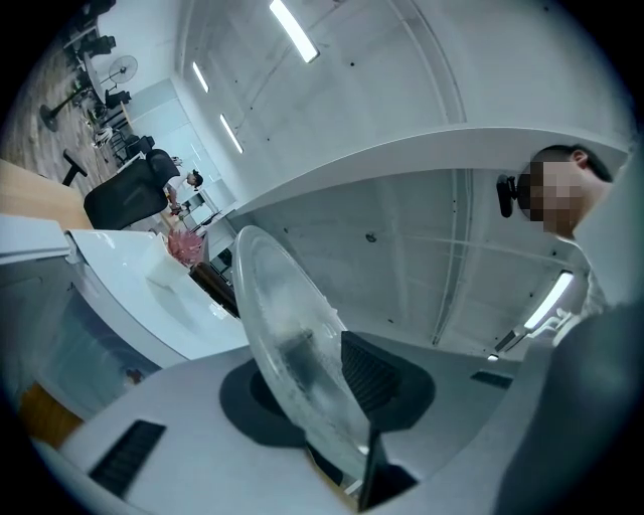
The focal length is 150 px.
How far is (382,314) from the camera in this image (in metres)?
3.79

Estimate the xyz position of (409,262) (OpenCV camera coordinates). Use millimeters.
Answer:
(1451, 66, 2345)

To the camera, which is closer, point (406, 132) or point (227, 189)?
point (406, 132)

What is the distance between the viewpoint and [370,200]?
208.8 cm

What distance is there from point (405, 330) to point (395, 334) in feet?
1.17

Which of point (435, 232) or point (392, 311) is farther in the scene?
point (392, 311)

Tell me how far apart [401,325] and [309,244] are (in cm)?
326.1

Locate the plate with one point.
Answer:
(287,337)

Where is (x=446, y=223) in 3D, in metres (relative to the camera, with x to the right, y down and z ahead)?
(1.596, -0.444, 1.619)

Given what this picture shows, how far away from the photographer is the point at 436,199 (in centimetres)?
152.4

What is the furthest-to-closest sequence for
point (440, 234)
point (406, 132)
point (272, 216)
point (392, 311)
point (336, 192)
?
point (272, 216) > point (392, 311) > point (336, 192) > point (440, 234) > point (406, 132)

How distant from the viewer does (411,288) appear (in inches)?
105.34

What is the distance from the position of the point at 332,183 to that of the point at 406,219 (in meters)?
1.27

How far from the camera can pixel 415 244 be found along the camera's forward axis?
209.0cm

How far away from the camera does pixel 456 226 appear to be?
1.58 metres

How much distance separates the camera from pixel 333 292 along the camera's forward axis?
4662mm

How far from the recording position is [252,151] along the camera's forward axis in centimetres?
292.8

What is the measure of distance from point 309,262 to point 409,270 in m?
2.76
